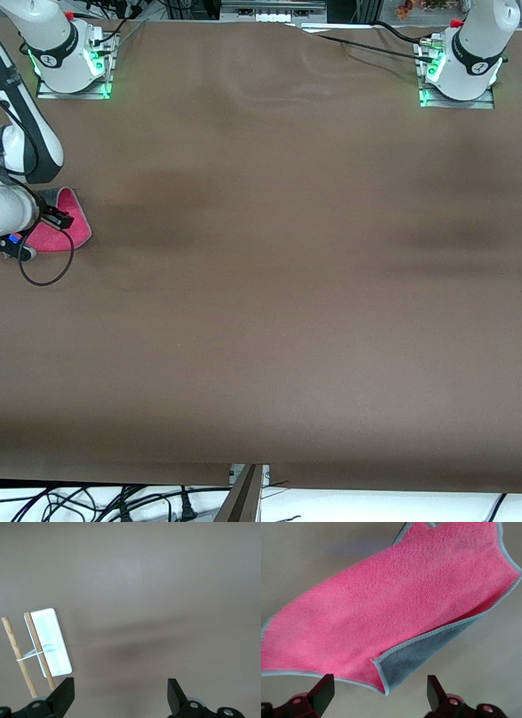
> Tell me the distance from the viewpoint to pixel [130, 556].
approximately 20 inches
> What's the distance to the rack at pixel [34, 633] from the camera position?
approximately 17 inches
> Let me know whether pixel [248, 627] is farther from the camera than 50 inches. Yes or no?
no
> Let me know the depth of pixel [139, 688].
approximately 23 inches
